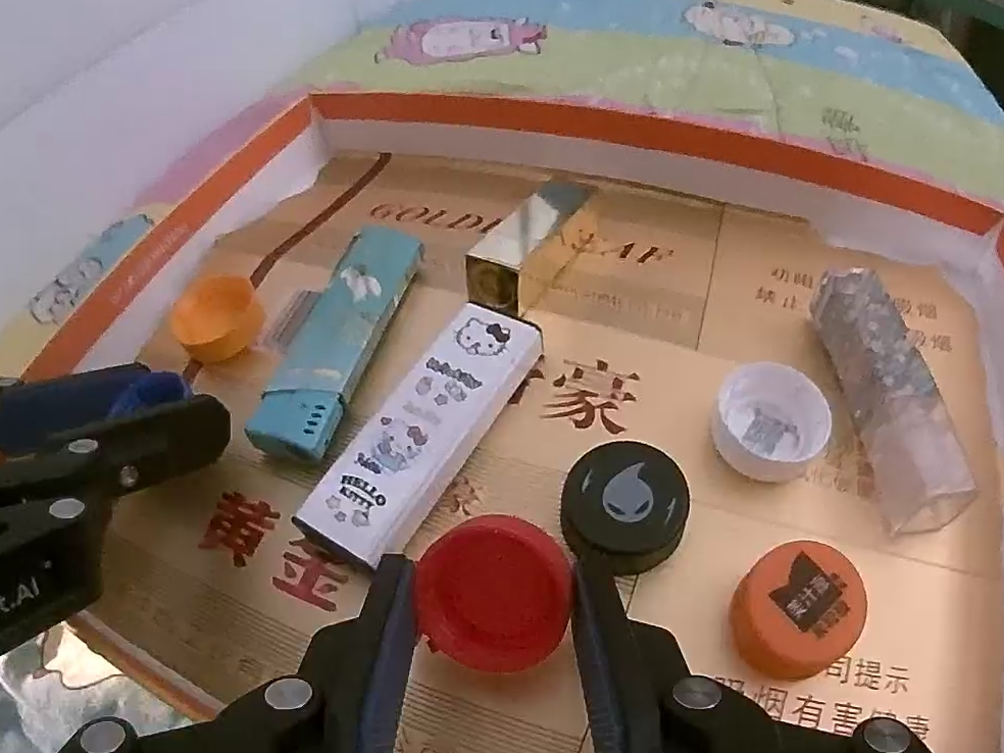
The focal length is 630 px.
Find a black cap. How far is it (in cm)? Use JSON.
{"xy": [625, 496], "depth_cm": 13.6}
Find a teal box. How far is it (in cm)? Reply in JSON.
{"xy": [314, 381], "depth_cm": 16.5}
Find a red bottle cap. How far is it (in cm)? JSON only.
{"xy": [496, 584], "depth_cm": 11.9}
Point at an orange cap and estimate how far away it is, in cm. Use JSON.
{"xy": [802, 602], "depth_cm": 11.7}
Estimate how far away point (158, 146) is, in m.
0.299
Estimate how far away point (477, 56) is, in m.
0.345
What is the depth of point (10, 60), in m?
0.191
